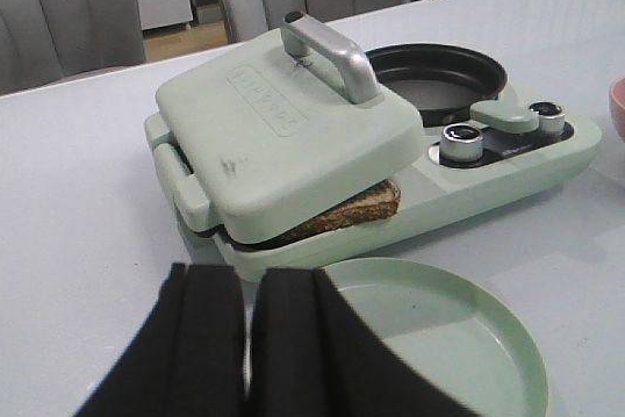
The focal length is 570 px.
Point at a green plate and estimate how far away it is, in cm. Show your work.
Pixel: (462, 351)
Endpoints: (351, 260), (549, 401)
Apparent span = sqrt((549 - 351)^2 + (401 - 260)^2) = 243 px
Real span ≈ 15.6 cm
Depth = focal length * real span / apparent span = 570 * 15.6 / 243 = 36.6 cm
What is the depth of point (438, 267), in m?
0.421
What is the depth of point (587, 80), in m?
0.698
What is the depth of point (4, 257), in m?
0.526
